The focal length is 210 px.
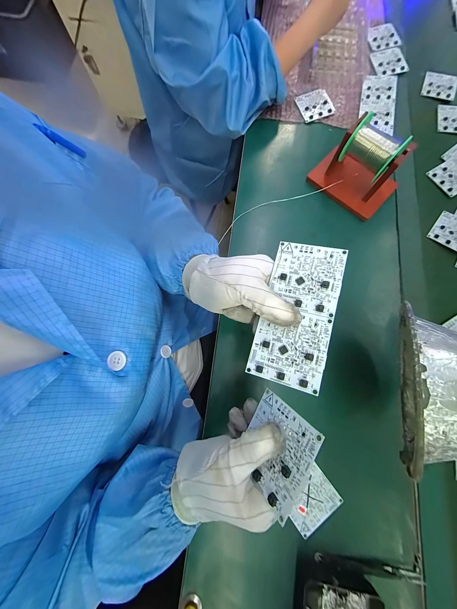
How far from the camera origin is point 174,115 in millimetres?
535

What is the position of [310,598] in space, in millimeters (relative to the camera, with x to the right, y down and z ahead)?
(95, 338, 241)

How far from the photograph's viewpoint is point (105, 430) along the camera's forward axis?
207 mm

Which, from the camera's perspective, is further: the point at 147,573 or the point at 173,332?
the point at 173,332

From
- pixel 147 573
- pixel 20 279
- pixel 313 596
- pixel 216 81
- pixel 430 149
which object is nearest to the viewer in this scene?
pixel 20 279

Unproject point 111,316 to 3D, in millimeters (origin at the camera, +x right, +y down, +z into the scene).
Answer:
(-120, 12, 215)

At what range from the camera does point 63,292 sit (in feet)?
0.590

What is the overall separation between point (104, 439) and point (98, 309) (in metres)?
0.129

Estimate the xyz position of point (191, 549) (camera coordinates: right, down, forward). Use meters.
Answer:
(-0.048, 0.322, 0.276)

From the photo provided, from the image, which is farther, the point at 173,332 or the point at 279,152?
the point at 279,152

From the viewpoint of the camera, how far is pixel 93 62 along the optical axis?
1.052 meters

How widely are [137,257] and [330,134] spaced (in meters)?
0.471

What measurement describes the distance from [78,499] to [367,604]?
0.382 meters

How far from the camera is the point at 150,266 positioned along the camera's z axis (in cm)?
25.7

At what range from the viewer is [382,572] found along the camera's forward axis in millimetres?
269

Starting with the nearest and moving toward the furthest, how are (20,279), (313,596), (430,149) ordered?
(20,279)
(313,596)
(430,149)

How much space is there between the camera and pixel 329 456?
414 millimetres

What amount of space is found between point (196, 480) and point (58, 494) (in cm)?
11.6

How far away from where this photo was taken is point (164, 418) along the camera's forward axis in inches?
14.09

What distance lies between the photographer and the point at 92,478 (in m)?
0.279

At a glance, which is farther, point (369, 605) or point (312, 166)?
point (312, 166)

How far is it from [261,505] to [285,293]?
0.180 metres

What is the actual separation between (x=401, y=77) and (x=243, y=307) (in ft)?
2.249
